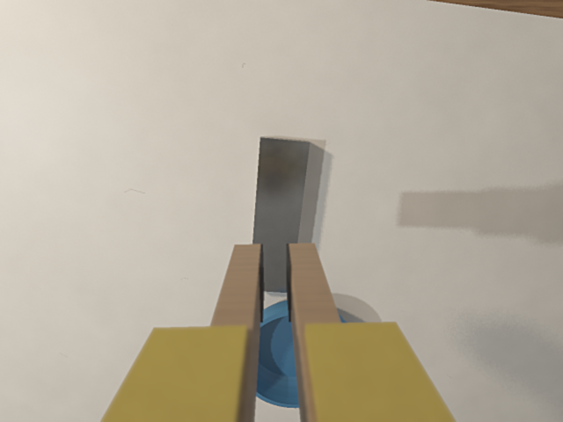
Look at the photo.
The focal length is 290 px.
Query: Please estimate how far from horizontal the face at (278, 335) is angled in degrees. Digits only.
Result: 0
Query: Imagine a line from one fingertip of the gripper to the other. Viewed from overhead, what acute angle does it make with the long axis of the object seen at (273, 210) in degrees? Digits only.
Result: 84
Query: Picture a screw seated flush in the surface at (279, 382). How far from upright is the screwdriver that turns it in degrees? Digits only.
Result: 66
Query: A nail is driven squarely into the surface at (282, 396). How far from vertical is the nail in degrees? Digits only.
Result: 86
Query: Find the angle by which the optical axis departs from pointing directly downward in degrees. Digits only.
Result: 18
